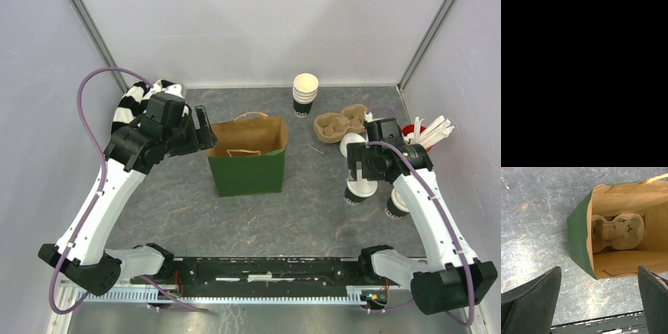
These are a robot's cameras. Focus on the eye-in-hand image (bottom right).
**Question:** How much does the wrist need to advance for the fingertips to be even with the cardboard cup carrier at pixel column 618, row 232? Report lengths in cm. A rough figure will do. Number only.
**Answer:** 24

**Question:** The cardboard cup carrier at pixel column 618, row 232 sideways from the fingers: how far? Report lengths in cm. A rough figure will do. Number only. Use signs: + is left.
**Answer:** -5

